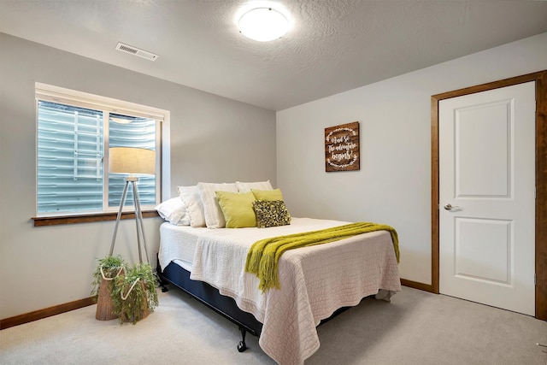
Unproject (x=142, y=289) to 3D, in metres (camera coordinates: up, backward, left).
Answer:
(-0.89, -2.21, 1.09)

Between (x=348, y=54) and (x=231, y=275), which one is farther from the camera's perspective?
(x=348, y=54)

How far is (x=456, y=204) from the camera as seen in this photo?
8.77 feet

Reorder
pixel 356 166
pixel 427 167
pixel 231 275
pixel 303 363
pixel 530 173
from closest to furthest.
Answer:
pixel 303 363
pixel 231 275
pixel 530 173
pixel 427 167
pixel 356 166

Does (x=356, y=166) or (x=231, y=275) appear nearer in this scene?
(x=231, y=275)

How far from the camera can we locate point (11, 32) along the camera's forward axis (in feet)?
6.99

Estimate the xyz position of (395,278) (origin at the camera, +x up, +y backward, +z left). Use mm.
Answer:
(-859, -2377, -1093)

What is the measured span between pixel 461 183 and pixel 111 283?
3.36m

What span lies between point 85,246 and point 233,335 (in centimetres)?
167

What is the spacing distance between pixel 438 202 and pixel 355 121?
1367mm

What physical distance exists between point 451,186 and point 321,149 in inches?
66.3

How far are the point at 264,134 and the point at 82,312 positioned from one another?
10.4 ft

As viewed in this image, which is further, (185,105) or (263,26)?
(185,105)

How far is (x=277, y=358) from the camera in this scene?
1.51m

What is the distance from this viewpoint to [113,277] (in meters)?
2.25

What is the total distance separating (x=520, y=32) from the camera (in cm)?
219

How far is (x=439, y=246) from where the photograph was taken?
276cm

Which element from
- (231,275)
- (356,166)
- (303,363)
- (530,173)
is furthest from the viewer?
(356,166)

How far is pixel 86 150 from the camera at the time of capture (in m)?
2.71

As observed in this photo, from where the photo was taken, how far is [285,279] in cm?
156

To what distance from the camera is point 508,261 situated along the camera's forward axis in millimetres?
2377

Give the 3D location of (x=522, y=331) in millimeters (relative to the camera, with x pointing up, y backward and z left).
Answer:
(-1137, -2025, -1905)

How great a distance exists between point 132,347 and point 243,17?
2.45 m
